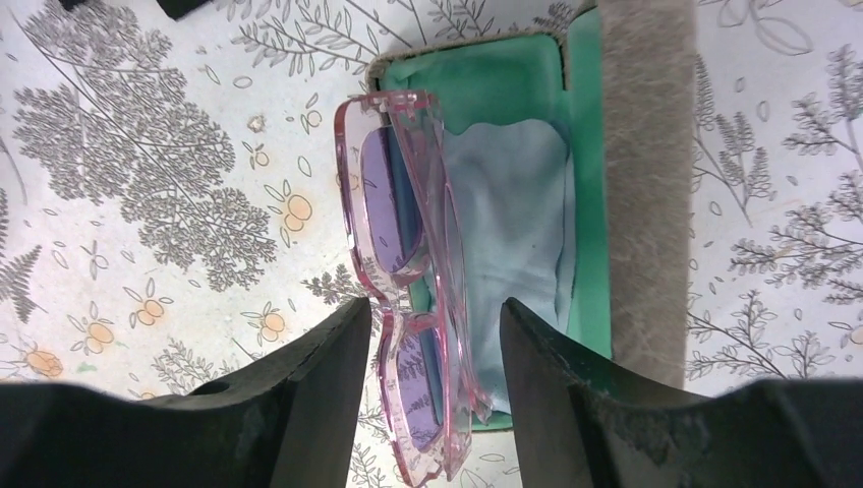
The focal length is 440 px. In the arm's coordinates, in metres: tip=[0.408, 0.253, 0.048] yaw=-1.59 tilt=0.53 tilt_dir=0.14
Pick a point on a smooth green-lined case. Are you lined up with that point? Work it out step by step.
Smooth green-lined case: pixel (508, 80)
Going straight down, the gripper lands at: (435, 295)
Gap right in the picture ≈ 0.023 m
Gap up in the picture ≈ 0.070 m
Picture right, in the arm's axes = (cos(yaw), sin(yaw)) = (cos(-1.59), sin(-1.59)) = (-0.019, -1.000)
Picture up, in the arm's axes = (-sin(yaw), cos(yaw)) = (1.000, -0.019)
Move = gap right × picture right + gap up × picture up = 0.023 × (-0.019, -1.000) + 0.070 × (1.000, -0.019) = (0.070, -0.024) m
Target = tip + move = (0.408, 0.253) + (0.070, -0.024) = (0.478, 0.229) m
Distance to move = √(0.070² + (-0.024)²) = 0.074 m
Lined up (within 0.02 m)? 0.074 ≥ 0.02, so no
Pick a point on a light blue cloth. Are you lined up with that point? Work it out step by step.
Light blue cloth: pixel (508, 162)
Going straight down, the gripper lands at: (435, 295)
Gap right in the picture ≈ 0.023 m
Gap up in the picture ≈ 0.044 m
Picture right, in the arm's axes = (cos(yaw), sin(yaw)) = (cos(-1.59), sin(-1.59)) = (-0.019, -1.000)
Picture up, in the arm's axes = (-sin(yaw), cos(yaw)) = (1.000, -0.019)
Move = gap right × picture right + gap up × picture up = 0.023 × (-0.019, -1.000) + 0.044 × (1.000, -0.019) = (0.044, -0.024) m
Target = tip + move = (0.408, 0.253) + (0.044, -0.024) = (0.452, 0.229) m
Distance to move = √(0.044² + (-0.024)²) = 0.050 m
Lined up (within 0.02 m)? 0.050 ≥ 0.02, so no
